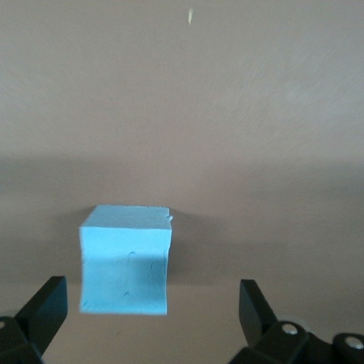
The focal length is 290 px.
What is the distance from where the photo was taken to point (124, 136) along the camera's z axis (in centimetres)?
23.6

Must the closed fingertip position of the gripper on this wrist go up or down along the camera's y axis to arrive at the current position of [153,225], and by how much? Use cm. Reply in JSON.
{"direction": "up", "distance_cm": 3.4}

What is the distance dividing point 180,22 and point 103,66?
69 millimetres

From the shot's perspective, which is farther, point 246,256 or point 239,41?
point 246,256

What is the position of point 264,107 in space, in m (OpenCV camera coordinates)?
(0.066, -0.060, 0.240)

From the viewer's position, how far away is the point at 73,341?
260 mm

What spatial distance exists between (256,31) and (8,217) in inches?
9.85

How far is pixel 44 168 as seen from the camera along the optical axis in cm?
23.6

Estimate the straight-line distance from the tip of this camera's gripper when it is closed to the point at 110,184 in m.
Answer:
0.11

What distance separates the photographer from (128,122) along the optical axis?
9.23 inches

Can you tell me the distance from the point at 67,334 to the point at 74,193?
131 mm

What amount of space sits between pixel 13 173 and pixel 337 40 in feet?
0.92

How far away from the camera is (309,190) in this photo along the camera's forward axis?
0.25m

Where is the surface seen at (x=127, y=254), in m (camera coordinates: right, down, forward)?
(-0.036, 0.048, 0.191)

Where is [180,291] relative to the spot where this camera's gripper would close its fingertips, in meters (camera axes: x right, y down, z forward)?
(0.015, 0.033, 0.096)

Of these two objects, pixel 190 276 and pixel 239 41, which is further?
pixel 190 276

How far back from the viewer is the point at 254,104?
0.783 ft

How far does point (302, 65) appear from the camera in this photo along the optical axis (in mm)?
236

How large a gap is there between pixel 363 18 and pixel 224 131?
13.7 cm

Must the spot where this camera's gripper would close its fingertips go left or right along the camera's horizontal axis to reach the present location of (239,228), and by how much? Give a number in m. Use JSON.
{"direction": "right", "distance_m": 0.065}

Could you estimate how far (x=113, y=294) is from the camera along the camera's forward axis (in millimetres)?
193

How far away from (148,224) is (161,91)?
0.10 metres

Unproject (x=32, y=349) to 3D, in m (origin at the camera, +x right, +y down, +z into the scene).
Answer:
(-0.044, 0.049, 0.083)

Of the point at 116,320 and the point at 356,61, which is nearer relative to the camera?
the point at 356,61

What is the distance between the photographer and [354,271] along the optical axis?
26.7 cm
